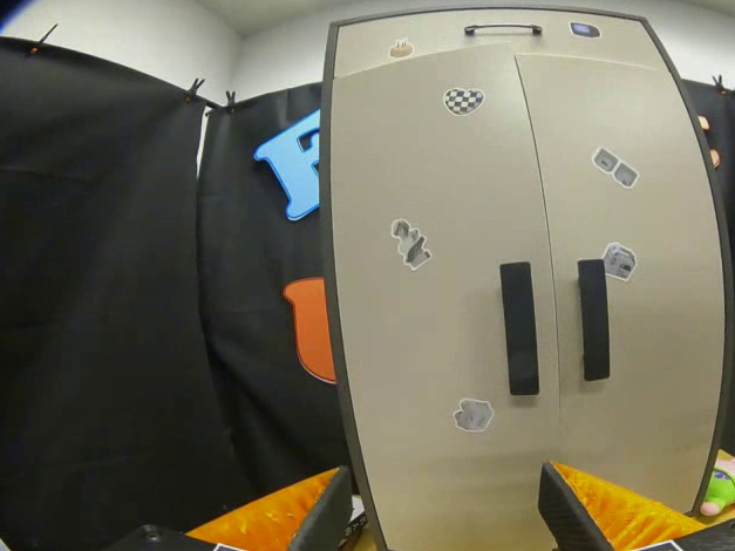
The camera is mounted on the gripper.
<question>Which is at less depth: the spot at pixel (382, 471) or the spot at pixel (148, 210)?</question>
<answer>the spot at pixel (382, 471)</answer>
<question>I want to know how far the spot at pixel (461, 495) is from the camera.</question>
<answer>around 34.6 centimeters</answer>
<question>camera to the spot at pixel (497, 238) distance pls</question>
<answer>around 34.0 centimeters</answer>
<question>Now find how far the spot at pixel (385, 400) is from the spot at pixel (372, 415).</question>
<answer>around 2.9 centimeters</answer>
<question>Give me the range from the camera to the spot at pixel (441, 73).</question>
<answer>around 37.6 centimeters</answer>
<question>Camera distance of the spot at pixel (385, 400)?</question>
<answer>around 38.9 centimeters</answer>
